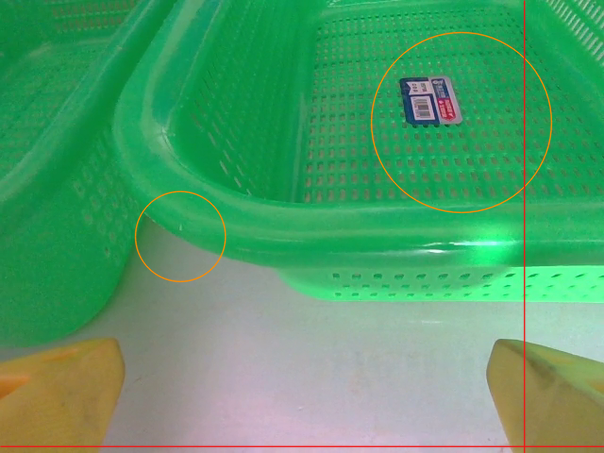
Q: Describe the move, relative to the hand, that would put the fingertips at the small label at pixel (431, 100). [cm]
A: Right by 8.5 cm; up by 3.6 cm; forward by 19.2 cm.
